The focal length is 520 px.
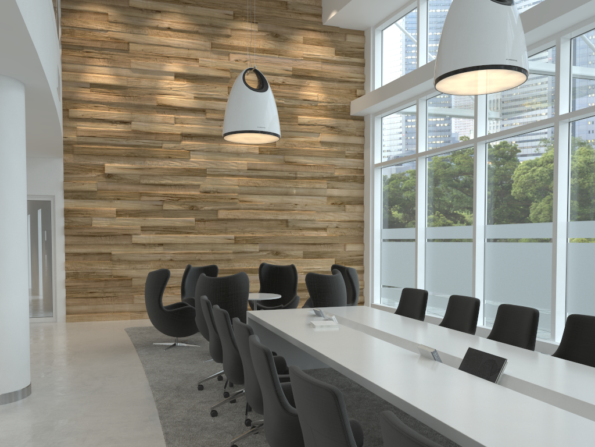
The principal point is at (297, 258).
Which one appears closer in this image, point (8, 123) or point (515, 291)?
point (8, 123)

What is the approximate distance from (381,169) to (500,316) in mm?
6978

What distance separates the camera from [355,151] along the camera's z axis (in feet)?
37.3

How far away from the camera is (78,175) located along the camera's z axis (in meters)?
9.78

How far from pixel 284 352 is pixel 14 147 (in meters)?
3.53

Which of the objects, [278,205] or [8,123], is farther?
[278,205]

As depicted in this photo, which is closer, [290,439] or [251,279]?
[290,439]

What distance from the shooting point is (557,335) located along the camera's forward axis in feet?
22.7

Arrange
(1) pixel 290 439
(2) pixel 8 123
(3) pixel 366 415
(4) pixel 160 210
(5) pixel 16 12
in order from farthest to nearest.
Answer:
(4) pixel 160 210 → (2) pixel 8 123 → (3) pixel 366 415 → (5) pixel 16 12 → (1) pixel 290 439

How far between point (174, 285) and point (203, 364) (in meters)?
4.20

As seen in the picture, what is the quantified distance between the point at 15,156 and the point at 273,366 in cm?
370

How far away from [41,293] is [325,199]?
19.6 ft

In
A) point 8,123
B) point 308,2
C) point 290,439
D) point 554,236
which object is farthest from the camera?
point 308,2

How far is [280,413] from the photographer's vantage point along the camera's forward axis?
2.81 metres

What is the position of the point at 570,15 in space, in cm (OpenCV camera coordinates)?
(334, -297, 629)

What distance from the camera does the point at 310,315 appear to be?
557 cm

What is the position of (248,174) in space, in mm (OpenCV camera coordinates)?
(-1009, -1752, 10717)

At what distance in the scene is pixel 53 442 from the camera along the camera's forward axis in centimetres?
397

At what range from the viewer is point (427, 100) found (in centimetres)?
973

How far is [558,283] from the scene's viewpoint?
22.6 ft

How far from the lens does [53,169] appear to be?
965 cm

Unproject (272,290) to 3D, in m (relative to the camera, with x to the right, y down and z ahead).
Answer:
(-0.46, 0.56, 9.36)

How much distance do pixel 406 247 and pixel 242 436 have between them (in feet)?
24.0
